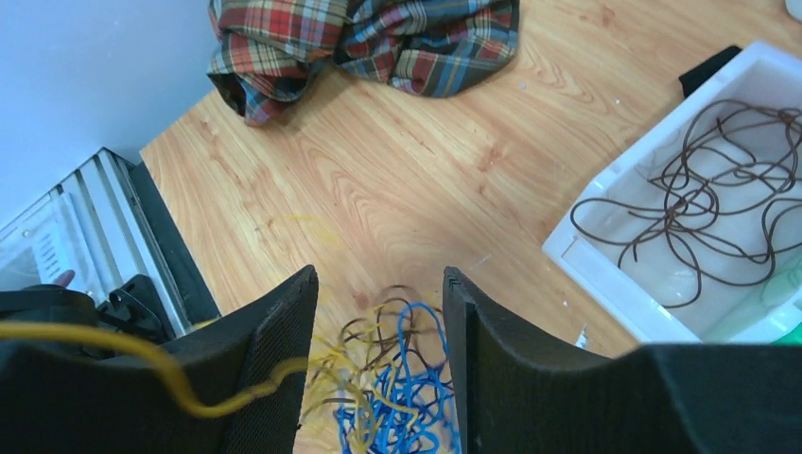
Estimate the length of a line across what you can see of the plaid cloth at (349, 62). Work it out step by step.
Physical size ≈ 27.9 cm
Opposite edges: (212, 62), (507, 62)
Size in pixels = 507 - 212 = 295 px
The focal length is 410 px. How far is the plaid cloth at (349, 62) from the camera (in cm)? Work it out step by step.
Depth = focal length × physical size / size in pixels = 410 × 27.9 / 295 = 38.8 cm
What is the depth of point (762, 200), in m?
0.287
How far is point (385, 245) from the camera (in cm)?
36.2
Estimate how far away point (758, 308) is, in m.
0.228
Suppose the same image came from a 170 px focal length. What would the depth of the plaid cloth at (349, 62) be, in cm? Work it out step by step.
Depth = focal length × physical size / size in pixels = 170 × 27.9 / 295 = 16.1 cm
